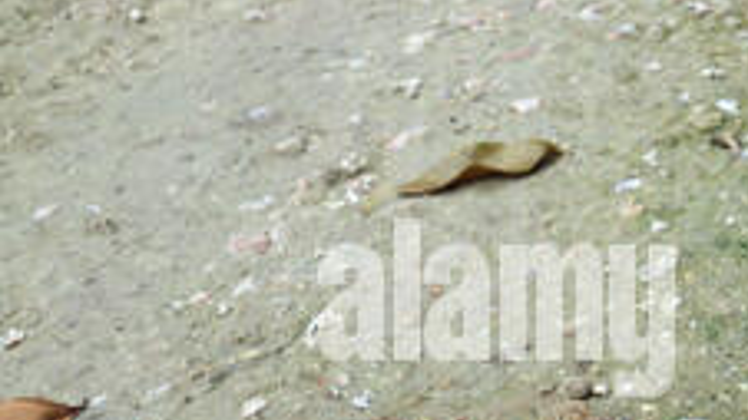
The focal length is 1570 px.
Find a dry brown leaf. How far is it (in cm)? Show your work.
Position in the image: (481, 163)
Endpoints: (402, 186), (561, 150)
Size in the image = √((561 − 402)² + (186 − 150)²) = 163 px
Real size ≈ 7.5 cm
Distance = focal length × real size / size in the image = 1570 × 7.5 / 163 = 72.2 cm
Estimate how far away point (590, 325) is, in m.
0.62
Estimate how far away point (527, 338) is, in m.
0.62
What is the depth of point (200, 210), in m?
0.77
